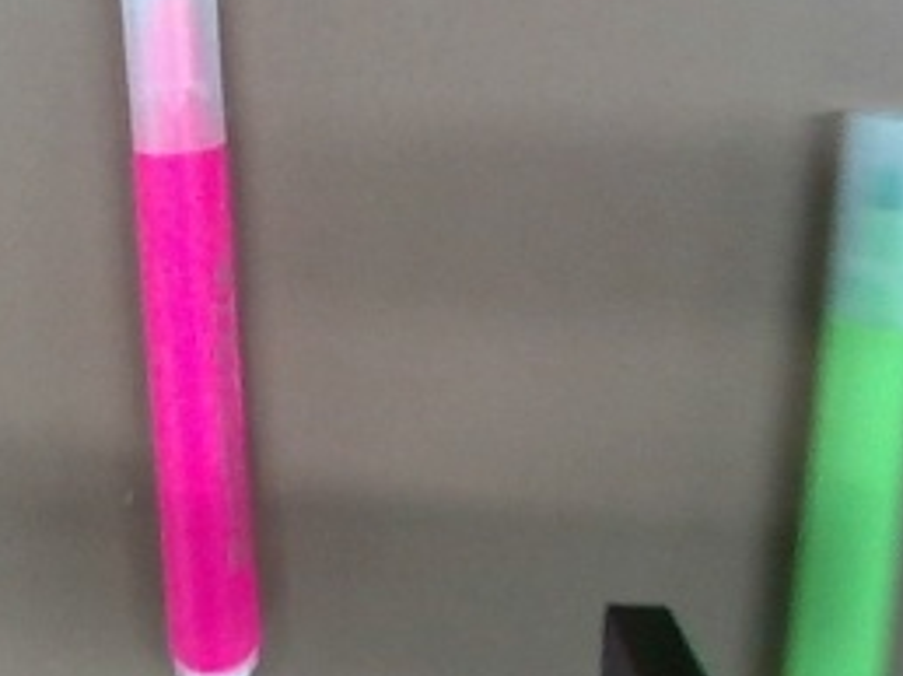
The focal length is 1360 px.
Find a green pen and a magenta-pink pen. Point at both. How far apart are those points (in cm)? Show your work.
Green pen: pixel (887, 155), depth ≈ 21.7 cm
Magenta-pink pen: pixel (180, 148), depth ≈ 21.5 cm
Offset in the image plane ≈ 11.3 cm
Depth offset = 21.7 − 21.5 = 0.2 cm
Distance = √(offset in the image plane² + depth offset²) = √(11.3² + 0.2²) = 11.3 cm
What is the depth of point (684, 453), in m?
0.233
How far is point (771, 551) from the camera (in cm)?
23.6
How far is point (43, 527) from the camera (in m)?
0.236
